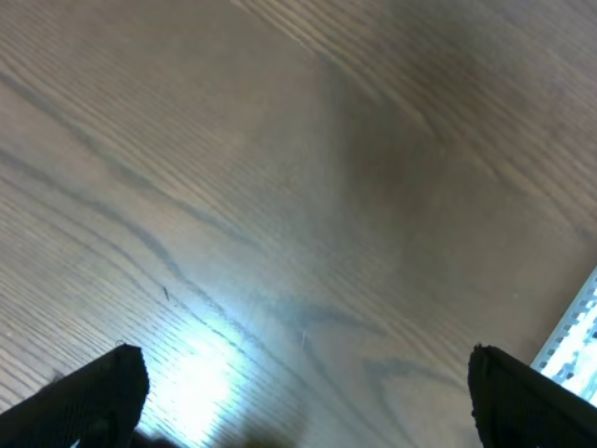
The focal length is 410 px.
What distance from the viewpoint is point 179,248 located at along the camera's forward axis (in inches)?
14.86

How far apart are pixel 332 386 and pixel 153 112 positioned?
30.5cm

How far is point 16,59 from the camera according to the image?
38.7 cm

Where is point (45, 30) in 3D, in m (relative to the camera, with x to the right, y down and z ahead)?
(-0.243, -0.186, 0.389)

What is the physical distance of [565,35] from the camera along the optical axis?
396mm

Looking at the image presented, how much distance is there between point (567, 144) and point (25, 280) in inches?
20.83

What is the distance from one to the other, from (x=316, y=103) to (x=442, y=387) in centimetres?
29.1

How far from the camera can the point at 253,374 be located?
37.1 centimetres

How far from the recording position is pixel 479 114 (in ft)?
1.28

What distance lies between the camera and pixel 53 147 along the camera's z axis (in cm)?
38.2

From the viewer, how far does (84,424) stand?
7.5cm

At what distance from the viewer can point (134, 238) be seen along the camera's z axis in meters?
0.38

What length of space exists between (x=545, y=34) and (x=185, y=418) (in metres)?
0.50

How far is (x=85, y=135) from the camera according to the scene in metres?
0.38

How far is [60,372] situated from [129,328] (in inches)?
2.89

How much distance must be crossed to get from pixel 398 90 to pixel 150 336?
32.7cm

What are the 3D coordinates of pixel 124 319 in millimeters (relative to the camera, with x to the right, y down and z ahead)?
(-159, 88, 373)

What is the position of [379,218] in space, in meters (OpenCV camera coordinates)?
(0.076, -0.005, 0.381)
